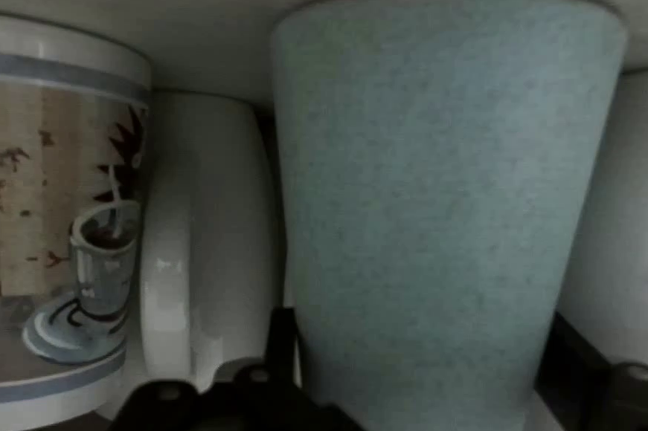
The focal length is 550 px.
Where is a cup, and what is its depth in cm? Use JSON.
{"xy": [446, 91], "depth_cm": 10.0}
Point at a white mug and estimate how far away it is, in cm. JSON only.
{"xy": [210, 275], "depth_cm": 22.7}
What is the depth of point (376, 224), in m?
0.115
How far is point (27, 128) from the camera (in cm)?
14.2
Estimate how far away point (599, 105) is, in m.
0.111
